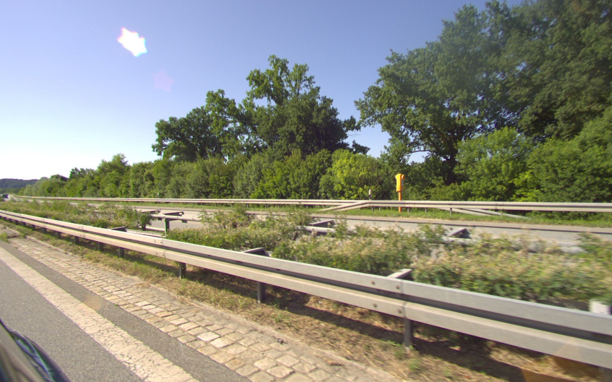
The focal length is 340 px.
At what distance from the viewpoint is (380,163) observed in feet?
78.9

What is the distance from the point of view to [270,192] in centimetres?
2650

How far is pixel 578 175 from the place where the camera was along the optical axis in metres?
13.6

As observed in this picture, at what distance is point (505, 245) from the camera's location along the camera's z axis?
320 centimetres

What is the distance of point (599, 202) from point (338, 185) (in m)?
13.4

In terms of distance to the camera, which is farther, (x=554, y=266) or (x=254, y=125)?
(x=254, y=125)

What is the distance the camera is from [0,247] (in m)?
10.2

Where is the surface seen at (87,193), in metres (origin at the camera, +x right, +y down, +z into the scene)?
(-36.39, 0.39, 56.25)

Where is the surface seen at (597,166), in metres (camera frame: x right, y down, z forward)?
(11.60, -0.95, 13.39)

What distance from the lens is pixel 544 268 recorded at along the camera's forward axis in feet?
7.89

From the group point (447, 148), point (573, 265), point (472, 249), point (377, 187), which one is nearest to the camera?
point (573, 265)

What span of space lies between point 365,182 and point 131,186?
34.4 m

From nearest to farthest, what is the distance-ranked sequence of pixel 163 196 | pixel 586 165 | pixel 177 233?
pixel 177 233 < pixel 586 165 < pixel 163 196

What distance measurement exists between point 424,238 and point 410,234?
0.23 meters

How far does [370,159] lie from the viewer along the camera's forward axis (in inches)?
926

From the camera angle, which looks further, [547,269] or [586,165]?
[586,165]

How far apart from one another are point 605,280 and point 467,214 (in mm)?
14308

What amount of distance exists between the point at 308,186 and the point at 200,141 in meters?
51.1

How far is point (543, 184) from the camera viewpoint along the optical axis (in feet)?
47.3

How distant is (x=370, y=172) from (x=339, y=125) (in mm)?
22688

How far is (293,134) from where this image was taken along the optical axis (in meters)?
39.6

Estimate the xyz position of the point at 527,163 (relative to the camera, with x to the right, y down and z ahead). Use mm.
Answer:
(9914, -1222, 15082)

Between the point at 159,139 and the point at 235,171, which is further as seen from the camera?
the point at 159,139
